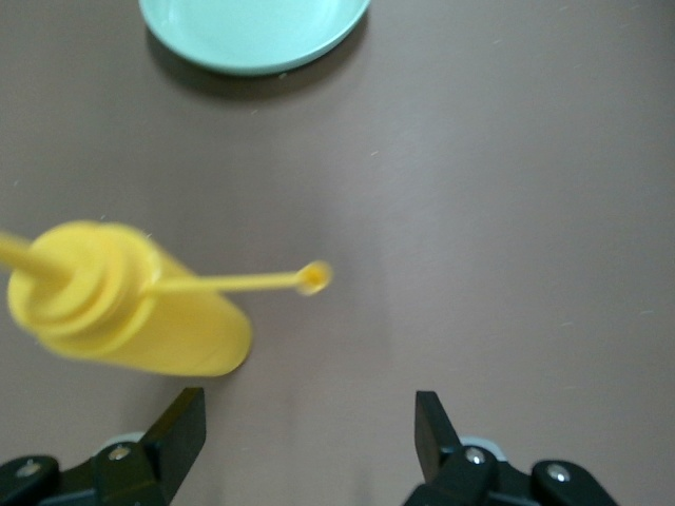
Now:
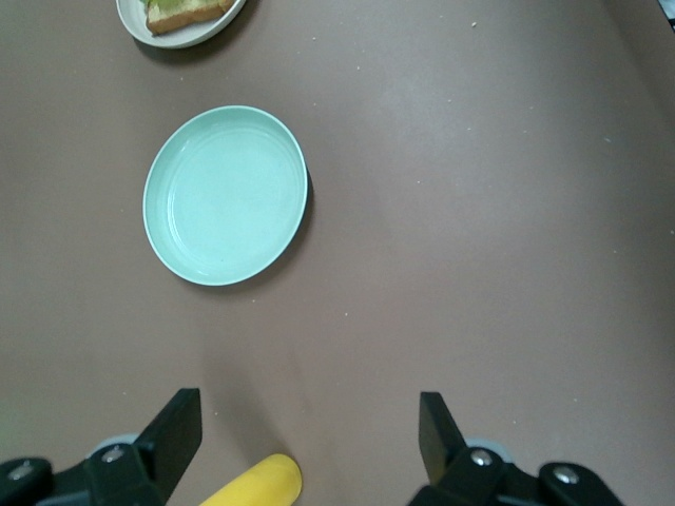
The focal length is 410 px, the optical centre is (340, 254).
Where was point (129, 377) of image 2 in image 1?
[35, 167]
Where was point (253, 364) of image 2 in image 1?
[230, 186]
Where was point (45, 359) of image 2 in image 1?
out of view
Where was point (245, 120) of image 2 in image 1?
out of view
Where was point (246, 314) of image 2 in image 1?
[240, 127]
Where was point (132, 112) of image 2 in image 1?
out of view
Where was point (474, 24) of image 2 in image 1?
out of view
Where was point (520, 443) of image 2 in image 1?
[576, 354]
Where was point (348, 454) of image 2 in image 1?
[333, 326]
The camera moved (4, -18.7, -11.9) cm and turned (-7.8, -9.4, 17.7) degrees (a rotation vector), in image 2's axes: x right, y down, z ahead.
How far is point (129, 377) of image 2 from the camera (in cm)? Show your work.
In image 1: (35, 167)
Lens distortion: small
Corrected for the turn = (35, 167) rotated by (7.8, 9.4, -17.7) degrees = (104, 201)
Parallax in y = 201 − 377 = -176 px
Pixels from centre = 201 − 254 = -53 px
Depth = (focal length × move down − pixels from centre × move ahead) ÷ parallax = (410 × (-18.7) − (-53) × (-11.9)) ÷ (-176) = (-7667 − 630.7) ÷ (-176) = -8297.7 ÷ (-176) = 47.1 cm
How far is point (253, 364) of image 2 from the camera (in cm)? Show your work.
In image 1: (230, 186)
Lens distortion: small
Corrected for the turn = (230, 186) rotated by (7.8, 9.4, -17.7) degrees = (273, 158)
Parallax in y = 158 − 364 = -206 px
Pixels from centre = 158 − 254 = -96 px
Depth = (focal length × move down − pixels from centre × move ahead) ÷ parallax = (410 × (-18.7) − (-96) × (-11.9)) ÷ (-206) = (-7667 − 1142.4) ÷ (-206) = -8809.4 ÷ (-206) = 42.8 cm
